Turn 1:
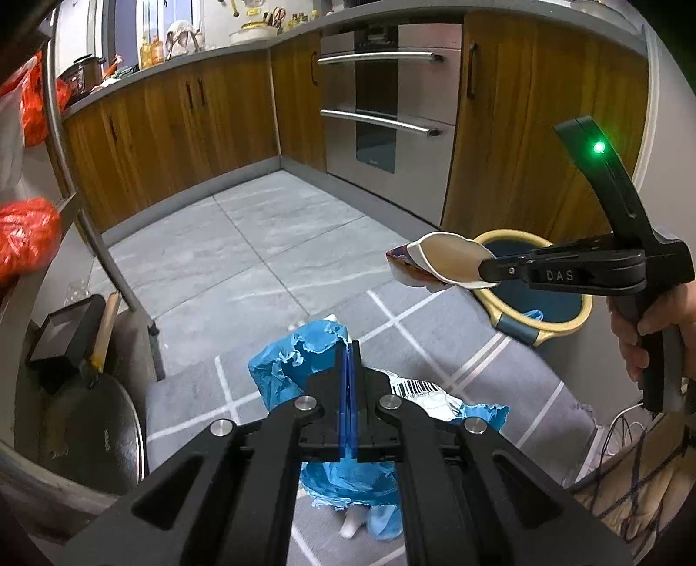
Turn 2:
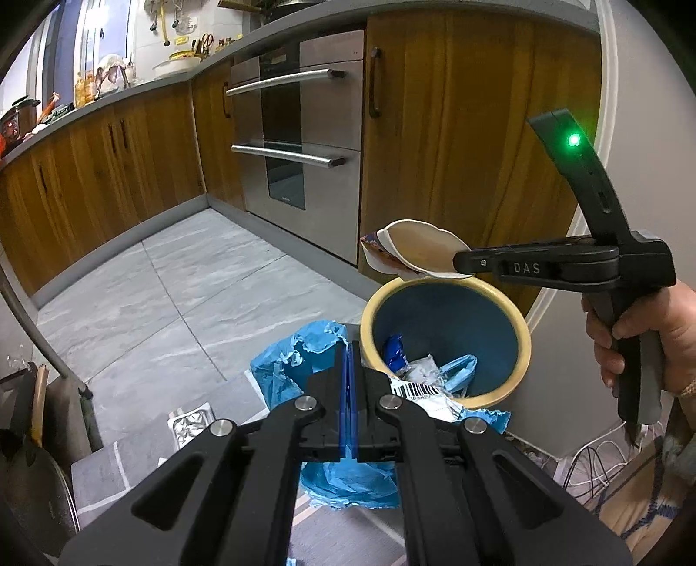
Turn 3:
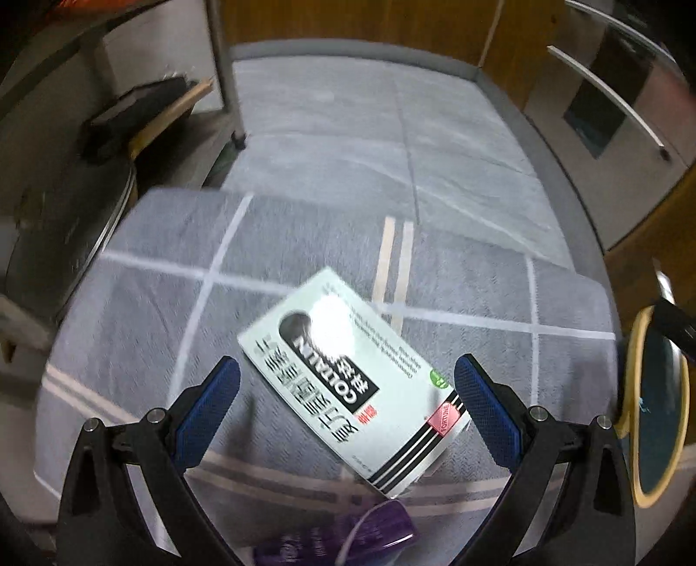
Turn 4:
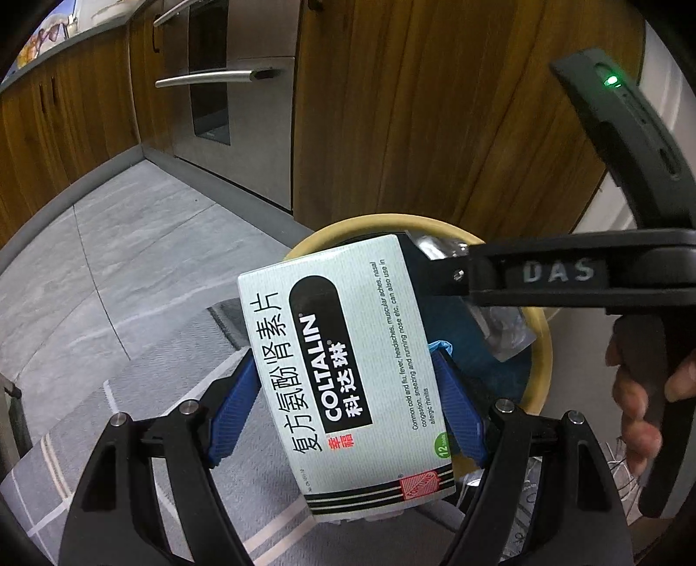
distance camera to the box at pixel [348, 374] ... 10 centimeters
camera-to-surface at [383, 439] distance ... 9 centimeters
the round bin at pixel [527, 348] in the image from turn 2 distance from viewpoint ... 31 centimeters
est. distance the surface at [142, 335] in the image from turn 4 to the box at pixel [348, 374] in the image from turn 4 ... 54 centimeters
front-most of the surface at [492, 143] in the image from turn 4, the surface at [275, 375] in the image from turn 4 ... the surface at [275, 375] in the image from turn 4
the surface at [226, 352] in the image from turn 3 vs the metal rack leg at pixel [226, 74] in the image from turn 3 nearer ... the surface at [226, 352] in the image from turn 3
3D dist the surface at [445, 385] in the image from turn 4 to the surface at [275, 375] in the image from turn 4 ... 7 centimeters
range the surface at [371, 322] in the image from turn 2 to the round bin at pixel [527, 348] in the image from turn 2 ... 24 centimeters
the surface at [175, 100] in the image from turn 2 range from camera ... 87 centimeters
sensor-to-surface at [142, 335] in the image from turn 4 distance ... 43 centimeters
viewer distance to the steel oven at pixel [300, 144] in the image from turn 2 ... 64 centimeters
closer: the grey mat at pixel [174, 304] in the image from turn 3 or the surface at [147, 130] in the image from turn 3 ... the grey mat at pixel [174, 304] in the image from turn 3
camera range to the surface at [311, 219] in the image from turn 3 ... 20 centimeters
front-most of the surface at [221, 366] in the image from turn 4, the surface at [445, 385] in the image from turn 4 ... the surface at [445, 385] in the image from turn 4
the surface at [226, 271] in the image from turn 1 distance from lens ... 83 centimeters
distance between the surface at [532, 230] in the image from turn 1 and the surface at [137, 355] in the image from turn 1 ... 96 centimeters
